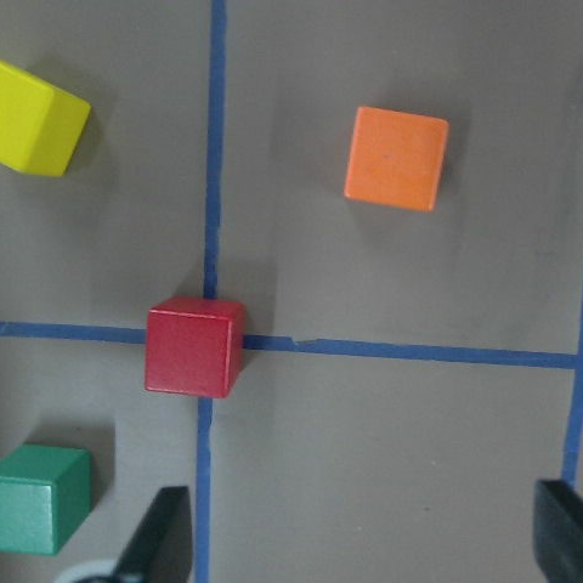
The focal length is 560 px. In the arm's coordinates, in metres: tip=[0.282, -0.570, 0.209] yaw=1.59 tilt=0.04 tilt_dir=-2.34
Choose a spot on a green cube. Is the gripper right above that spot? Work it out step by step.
Green cube: at (35, 492)
Where the gripper would land: (345, 353)
Offset right in the image ≈ -0.187 m
Offset up in the image ≈ -0.072 m
Image right, in the arm's axes = (cos(yaw), sin(yaw)) = (cos(1.59), sin(1.59)) = (-0.019, 1.000)
Image up, in the arm's axes = (-sin(yaw), cos(yaw)) = (-1.000, -0.019)
Move = offset right × image right + offset up × image up = -0.187 × (-0.019, 1.000) + (-0.072) × (-1.000, -0.019) = (0.076, -0.186) m
Target = tip + move = (0.282, -0.570) + (0.076, -0.186) = (0.358, -0.756) m
Length of the move = √(0.076² + (-0.186)²) = 0.201 m
Lined up (within 0.02 m)? 0.201 ≥ 0.02, so no
